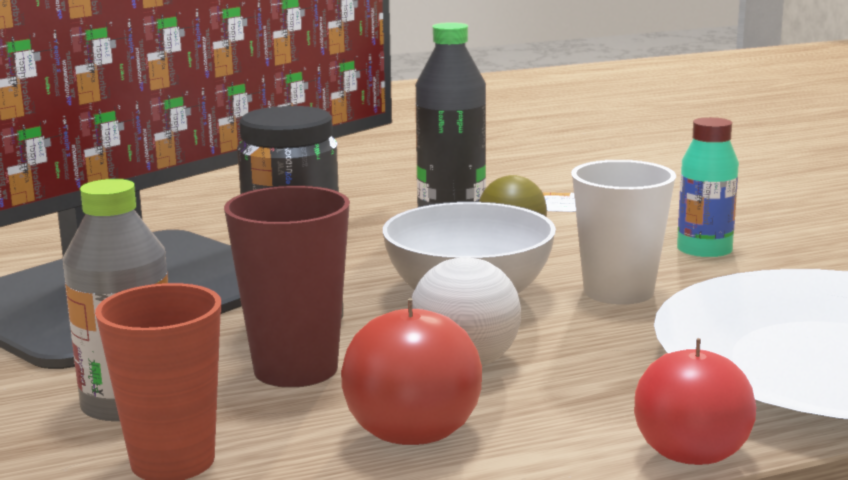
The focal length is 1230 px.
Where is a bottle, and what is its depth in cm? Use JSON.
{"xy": [450, 122], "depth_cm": 104.5}
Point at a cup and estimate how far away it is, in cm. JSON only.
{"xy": [290, 279], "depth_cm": 73.3}
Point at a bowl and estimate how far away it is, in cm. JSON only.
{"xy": [470, 239], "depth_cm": 94.8}
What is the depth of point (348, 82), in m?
1.033
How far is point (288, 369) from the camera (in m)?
0.759
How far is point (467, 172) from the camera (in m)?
1.062
